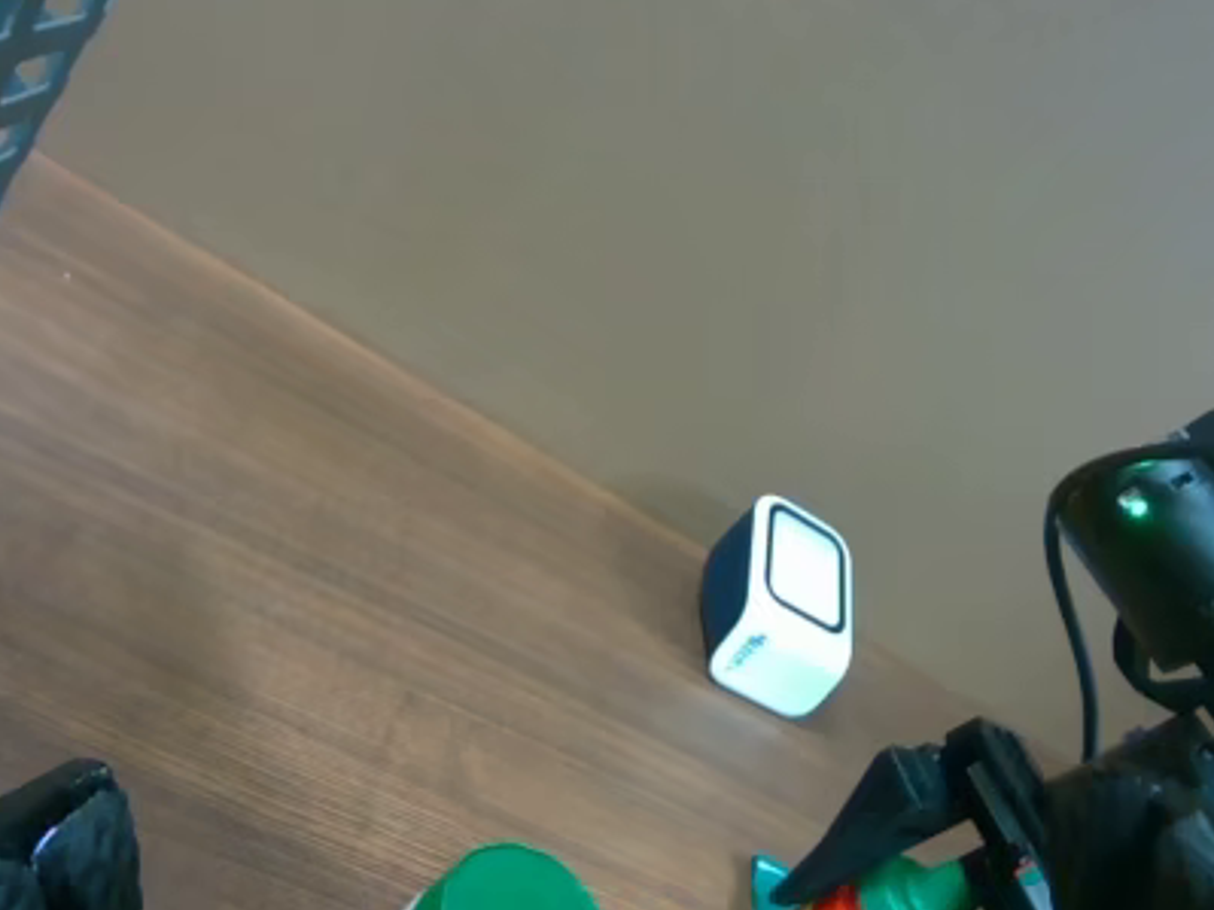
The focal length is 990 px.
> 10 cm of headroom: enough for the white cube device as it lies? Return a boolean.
true
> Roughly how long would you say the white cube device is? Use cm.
14.5
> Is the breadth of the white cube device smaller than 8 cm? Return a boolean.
false
